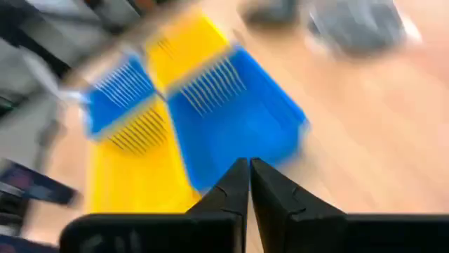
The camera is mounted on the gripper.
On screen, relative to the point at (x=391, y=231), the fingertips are higher.
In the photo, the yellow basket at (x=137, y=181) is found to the left of the gripper.
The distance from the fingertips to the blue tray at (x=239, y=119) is 7 inches.
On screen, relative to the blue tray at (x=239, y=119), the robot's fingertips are lower.
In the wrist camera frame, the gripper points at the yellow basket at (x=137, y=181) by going down.
